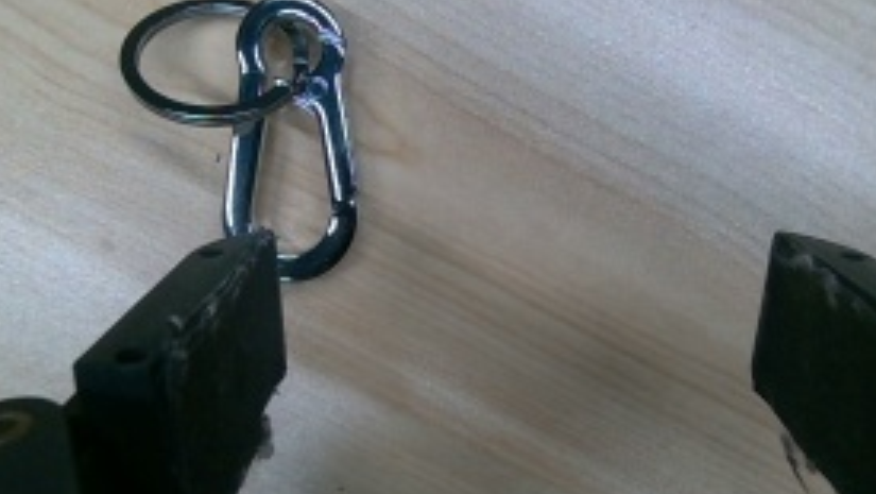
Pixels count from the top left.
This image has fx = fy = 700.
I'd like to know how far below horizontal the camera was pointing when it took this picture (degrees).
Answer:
88°.
